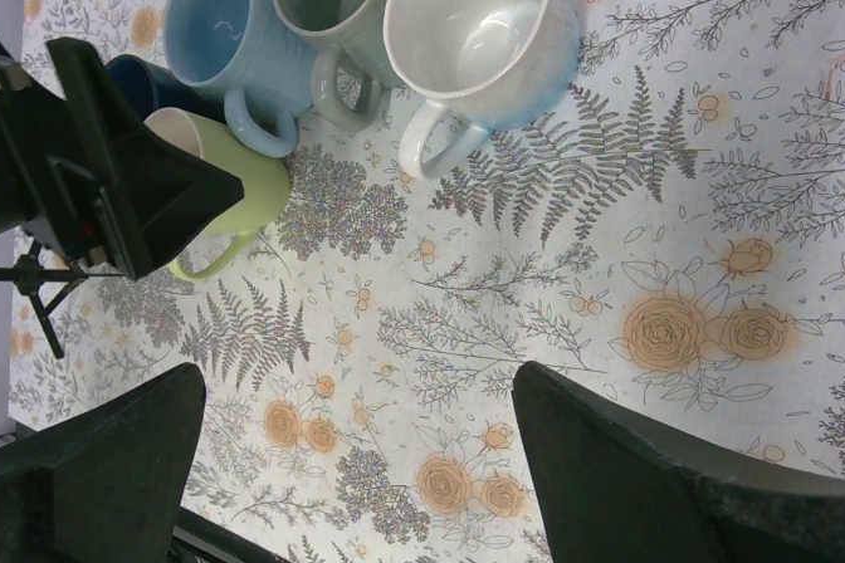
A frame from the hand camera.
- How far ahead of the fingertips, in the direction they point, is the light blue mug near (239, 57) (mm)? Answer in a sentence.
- The approach depth from the fingertips to the light blue mug near (239, 57) is about 269 millimeters.
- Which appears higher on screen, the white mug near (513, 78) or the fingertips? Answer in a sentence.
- In the camera image, the white mug near (513, 78) appears higher than the fingertips.
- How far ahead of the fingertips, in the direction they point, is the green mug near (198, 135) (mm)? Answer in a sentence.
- The approach depth from the fingertips to the green mug near (198, 135) is about 227 millimeters.
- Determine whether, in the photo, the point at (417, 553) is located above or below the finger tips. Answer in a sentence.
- In the photo, the point at (417, 553) is below the finger tips.
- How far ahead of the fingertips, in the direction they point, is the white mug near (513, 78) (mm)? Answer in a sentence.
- The approach depth from the fingertips to the white mug near (513, 78) is about 173 millimeters.
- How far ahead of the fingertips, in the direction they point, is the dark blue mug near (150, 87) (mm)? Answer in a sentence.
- The approach depth from the fingertips to the dark blue mug near (150, 87) is about 333 millimeters.
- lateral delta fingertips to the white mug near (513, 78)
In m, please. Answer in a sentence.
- In the left-right direction, the white mug near (513, 78) is displaced from the claw by 0.075 meters to the right.
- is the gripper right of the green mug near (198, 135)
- yes
